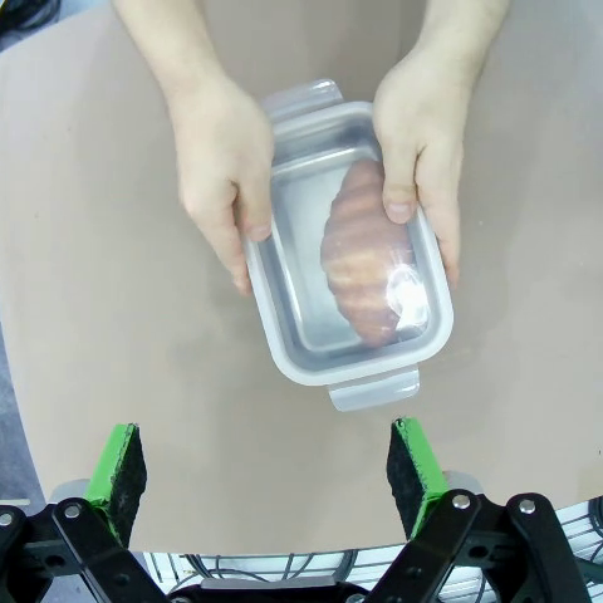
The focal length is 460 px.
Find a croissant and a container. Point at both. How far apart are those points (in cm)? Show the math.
Croissant: pixel (364, 245), depth: about 32.1 cm
Container: pixel (324, 137), depth: about 33.7 cm
Gap across the image: about 9.2 cm
Depth gap = 33.7 - 32.1 = 1.6 cm
Straight-line distance = sqrt(gap across the image^2 + depth gap^2) = sqrt(9.2^2 + 1.6^2) = 9.3 cm
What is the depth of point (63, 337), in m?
0.44
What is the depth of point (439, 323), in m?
0.31
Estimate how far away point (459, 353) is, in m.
0.36
